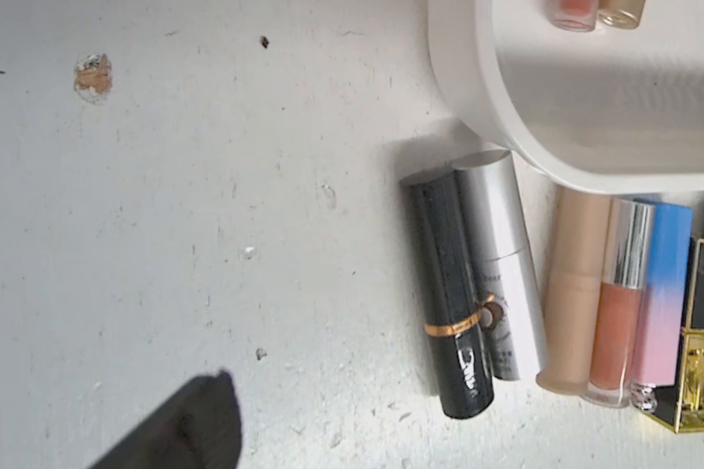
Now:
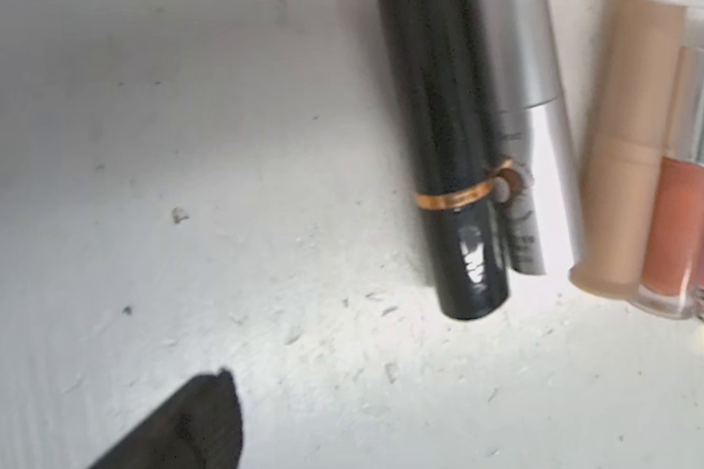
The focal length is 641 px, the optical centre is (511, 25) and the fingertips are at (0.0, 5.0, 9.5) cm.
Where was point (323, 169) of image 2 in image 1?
[358, 310]
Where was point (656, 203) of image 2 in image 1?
[598, 318]
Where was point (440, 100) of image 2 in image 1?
[443, 256]
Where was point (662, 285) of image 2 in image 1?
[605, 382]
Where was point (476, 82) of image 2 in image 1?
[467, 241]
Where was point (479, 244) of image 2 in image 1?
[472, 359]
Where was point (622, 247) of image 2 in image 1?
[574, 354]
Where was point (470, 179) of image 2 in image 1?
[465, 312]
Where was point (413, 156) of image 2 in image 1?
[423, 296]
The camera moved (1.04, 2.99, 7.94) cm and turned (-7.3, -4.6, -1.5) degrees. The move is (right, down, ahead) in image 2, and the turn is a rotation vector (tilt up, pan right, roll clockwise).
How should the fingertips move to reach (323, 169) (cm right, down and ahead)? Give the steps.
In image 1: (358, 310)
Lens distortion: small
Corrected for the turn = (358, 310) rotated by (7.3, 4.6, 1.5) degrees = (411, 210)
Disparity in x = 411 - 323 = 88 px
Pixels from centre = 411 - 511 = -100 px
Depth = (focal length * move right - pixels from centre * move ahead) / disparity = (641 * 1.04 - (-100) * 7.94) / 88 = (666.64 - (-794)) / 88 = 1460.64 / 88 = 16.6 cm
Right of the camera ~ -4.9 cm
Down from the camera ~ 3.5 cm
Offset = (right, down, depth) - fingertips = (-4.9, 3.5, 16.6) - (0.0, 5.0, 9.5) = (-4.9, -1.5, 7.1) cm
If I closed now, would that point be between the fingertips? no
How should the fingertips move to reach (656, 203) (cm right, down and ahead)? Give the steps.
In image 1: (598, 318)
Lens distortion: small, but non-square pixels can throw off triangulation
Depth by eye ~ 19.8 cm
Right of the camera ~ 4.4 cm
Down from the camera ~ 5.1 cm
Offset = (right, down, depth) - fingertips = (4.4, 5.1, 19.8) - (0.0, 5.0, 9.5) = (4.4, 0.1, 10.3) cm
If I closed now, would that point be between the fingertips? no
